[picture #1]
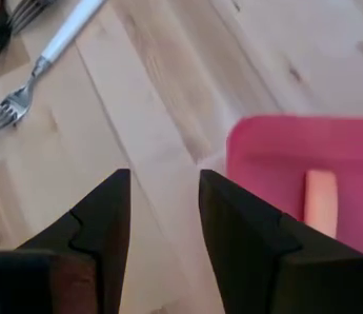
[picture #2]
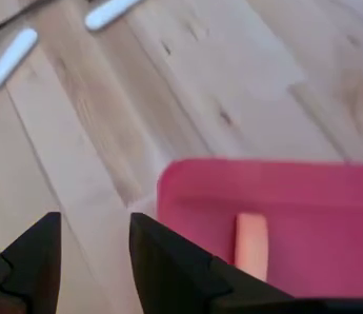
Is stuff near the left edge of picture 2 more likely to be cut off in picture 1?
no

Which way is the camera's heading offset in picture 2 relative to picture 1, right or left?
right

